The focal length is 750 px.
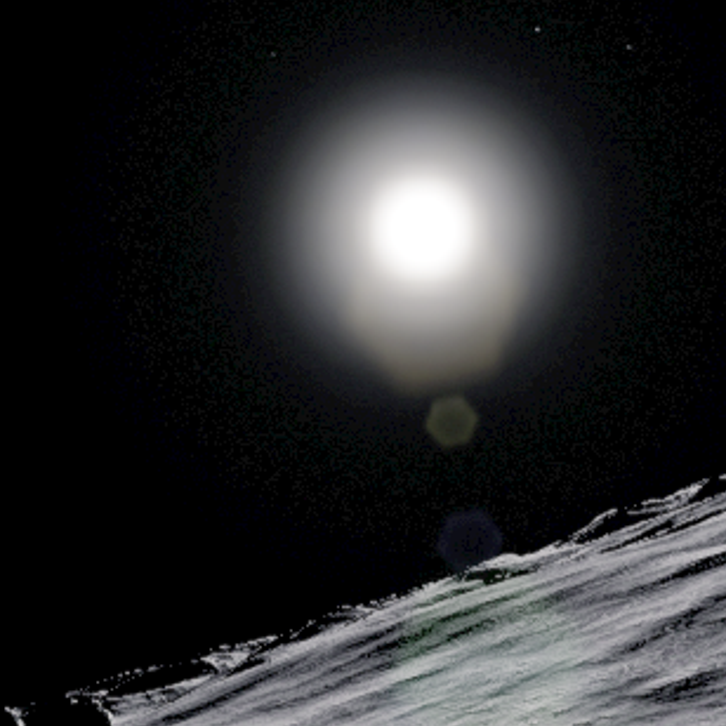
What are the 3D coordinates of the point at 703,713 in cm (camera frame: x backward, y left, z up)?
(-2672, -1353, -1395)

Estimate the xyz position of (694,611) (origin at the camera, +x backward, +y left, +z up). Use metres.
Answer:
(-46.44, -22.38, -16.89)

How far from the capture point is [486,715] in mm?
39267

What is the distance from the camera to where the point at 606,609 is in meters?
63.1

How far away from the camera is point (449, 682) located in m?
56.6

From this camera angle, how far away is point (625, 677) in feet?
119

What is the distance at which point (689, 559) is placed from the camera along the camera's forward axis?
7308 cm

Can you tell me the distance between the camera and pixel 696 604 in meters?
48.4

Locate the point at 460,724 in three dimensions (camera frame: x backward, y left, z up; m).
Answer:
(-39.26, -5.52, -20.41)

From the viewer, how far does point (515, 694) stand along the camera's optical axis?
139ft

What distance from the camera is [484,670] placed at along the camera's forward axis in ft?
183

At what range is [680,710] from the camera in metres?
28.0
